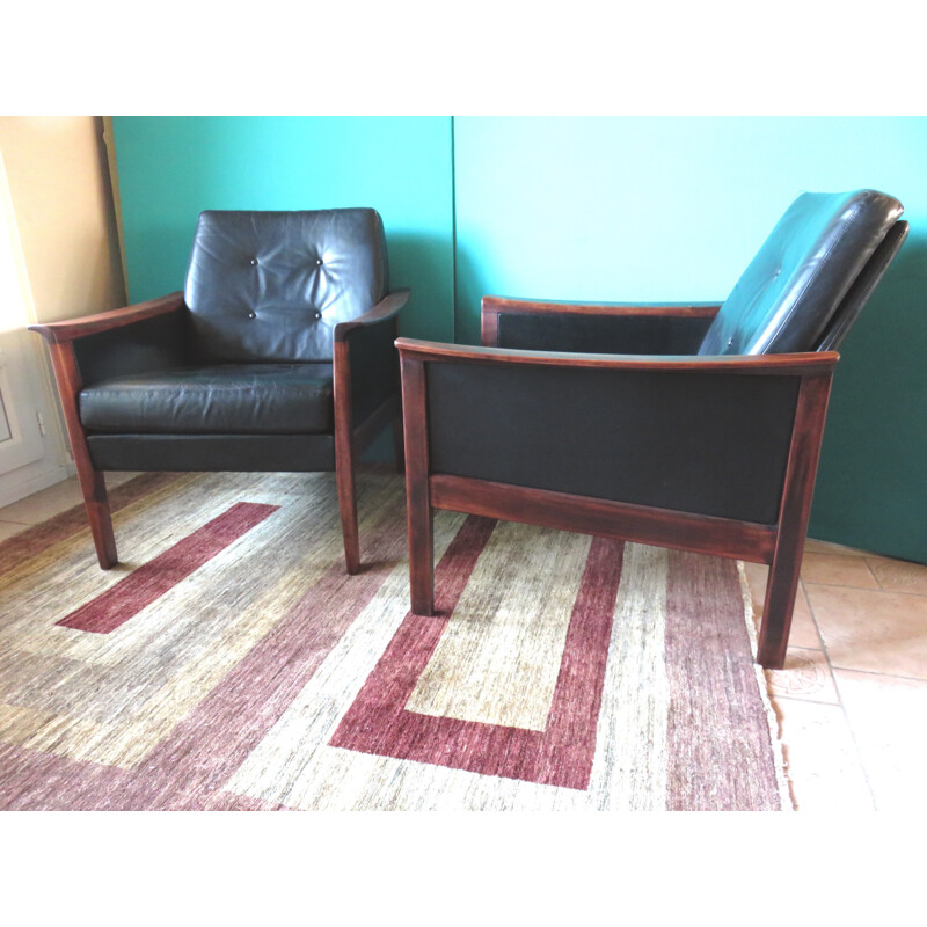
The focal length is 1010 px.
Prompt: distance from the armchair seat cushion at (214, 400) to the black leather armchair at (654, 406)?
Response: around 84 centimetres

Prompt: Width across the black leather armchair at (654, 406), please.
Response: around 64 centimetres

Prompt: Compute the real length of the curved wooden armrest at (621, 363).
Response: around 66 centimetres

